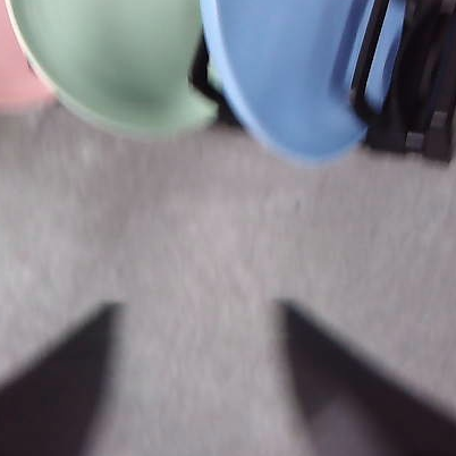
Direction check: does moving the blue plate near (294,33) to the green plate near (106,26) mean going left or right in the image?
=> left
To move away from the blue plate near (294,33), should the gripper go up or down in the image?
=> down
